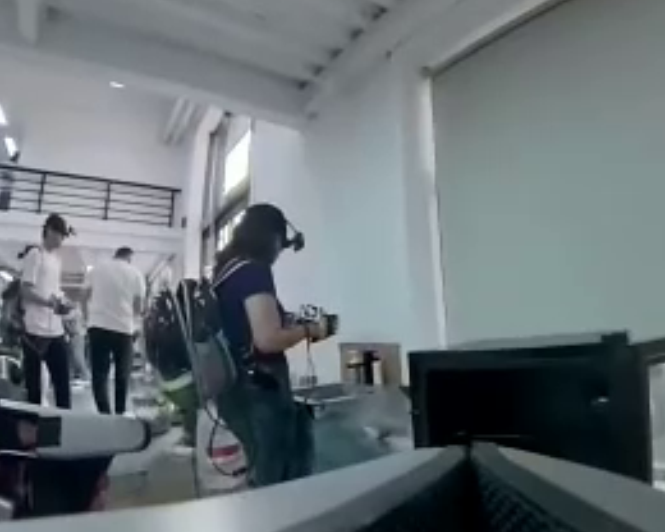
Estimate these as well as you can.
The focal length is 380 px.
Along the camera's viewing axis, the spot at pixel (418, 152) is 203.3 centimetres out.
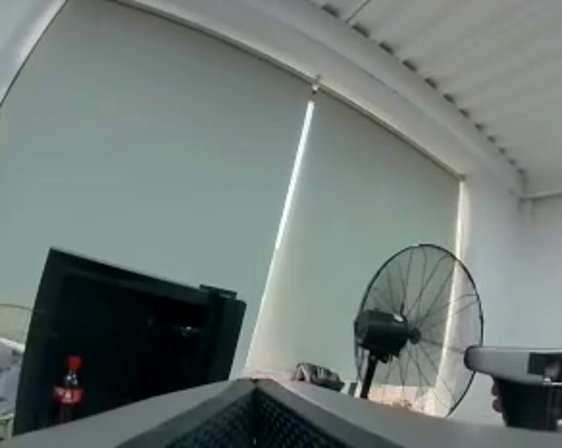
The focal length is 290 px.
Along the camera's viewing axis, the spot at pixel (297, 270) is 175.3 centimetres out.
